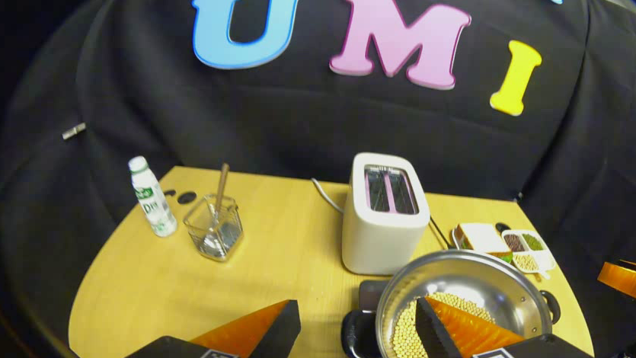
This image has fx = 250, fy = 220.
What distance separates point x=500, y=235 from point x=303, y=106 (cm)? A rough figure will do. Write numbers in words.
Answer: Sixty-five centimetres.
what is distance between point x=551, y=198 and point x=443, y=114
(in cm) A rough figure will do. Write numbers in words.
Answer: Sixty-five centimetres.
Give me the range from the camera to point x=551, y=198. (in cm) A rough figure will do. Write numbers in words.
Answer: Sixty-five centimetres.
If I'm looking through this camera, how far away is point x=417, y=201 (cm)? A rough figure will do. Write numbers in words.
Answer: Thirty-nine centimetres.
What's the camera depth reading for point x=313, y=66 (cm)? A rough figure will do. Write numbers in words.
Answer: Fifty-nine centimetres.
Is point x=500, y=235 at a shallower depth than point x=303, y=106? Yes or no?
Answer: Yes.
